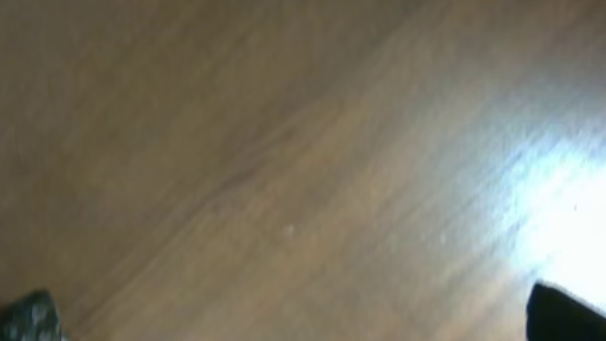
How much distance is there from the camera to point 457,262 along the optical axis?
0.414 metres

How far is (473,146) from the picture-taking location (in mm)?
401

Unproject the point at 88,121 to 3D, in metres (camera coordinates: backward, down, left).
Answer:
(-0.386, -0.043, 0.190)

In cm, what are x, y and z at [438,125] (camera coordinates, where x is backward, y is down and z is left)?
(-39.8, -3.9, -11.7)

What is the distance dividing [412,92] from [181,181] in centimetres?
21.6

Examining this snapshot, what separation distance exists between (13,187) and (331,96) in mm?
297

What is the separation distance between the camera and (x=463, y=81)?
1.289 ft

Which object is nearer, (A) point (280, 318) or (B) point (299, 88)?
(B) point (299, 88)

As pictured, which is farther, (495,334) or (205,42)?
(495,334)

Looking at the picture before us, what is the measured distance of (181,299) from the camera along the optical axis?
41.0cm

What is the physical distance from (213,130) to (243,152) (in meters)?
0.033

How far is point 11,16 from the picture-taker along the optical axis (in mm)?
372

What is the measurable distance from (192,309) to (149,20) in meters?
0.261

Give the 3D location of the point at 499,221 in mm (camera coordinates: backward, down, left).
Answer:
(-410, 45, -173)

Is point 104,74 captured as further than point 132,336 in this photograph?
No

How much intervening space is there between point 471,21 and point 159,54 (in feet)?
0.886

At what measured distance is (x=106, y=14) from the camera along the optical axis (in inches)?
14.76

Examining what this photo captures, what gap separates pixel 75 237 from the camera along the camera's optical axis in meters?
0.399

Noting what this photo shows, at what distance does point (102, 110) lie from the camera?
0.385 metres

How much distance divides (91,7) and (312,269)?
301 millimetres

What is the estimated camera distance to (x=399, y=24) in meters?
0.385
